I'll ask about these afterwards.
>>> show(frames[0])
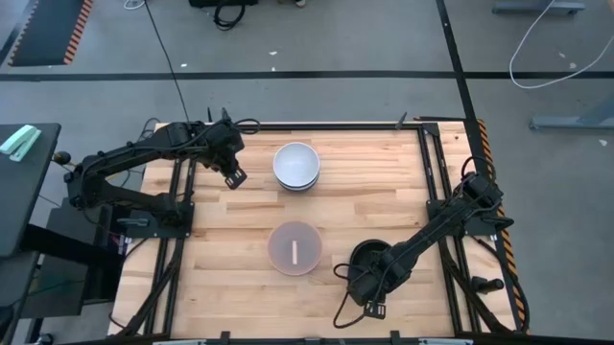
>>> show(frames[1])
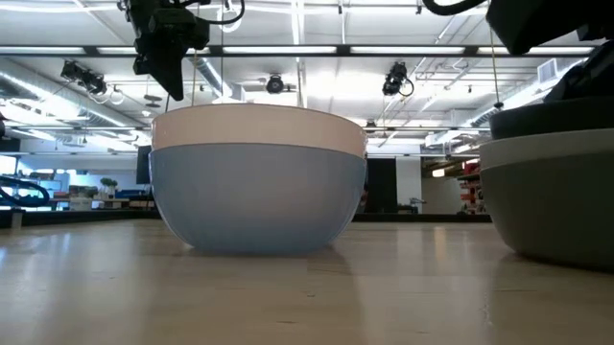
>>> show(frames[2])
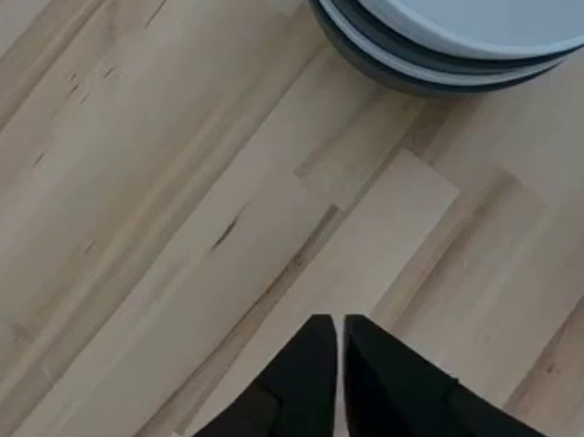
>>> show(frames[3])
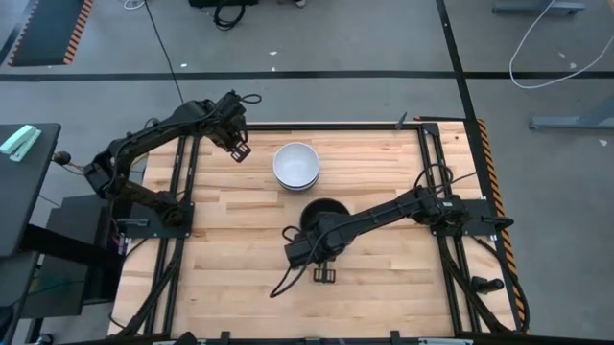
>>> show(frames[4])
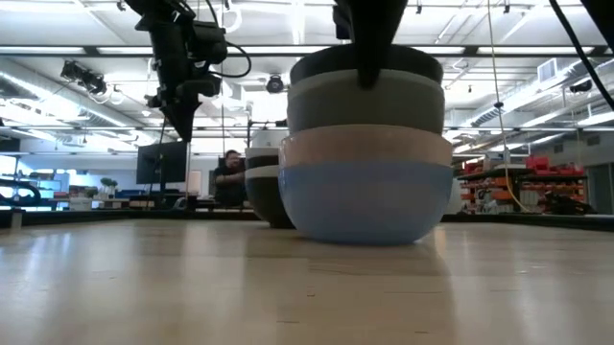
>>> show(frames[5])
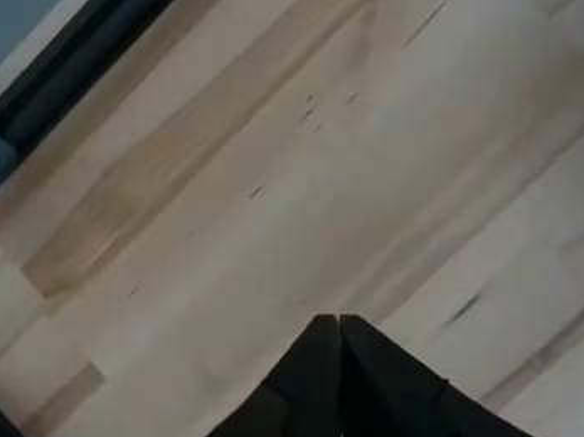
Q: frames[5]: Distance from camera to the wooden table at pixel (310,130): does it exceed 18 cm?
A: yes
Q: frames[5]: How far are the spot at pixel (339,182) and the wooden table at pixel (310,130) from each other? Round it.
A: Best guess: 3 cm.
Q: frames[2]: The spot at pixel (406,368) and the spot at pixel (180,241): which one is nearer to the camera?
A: the spot at pixel (406,368)
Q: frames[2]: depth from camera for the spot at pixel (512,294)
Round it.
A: 31 cm.
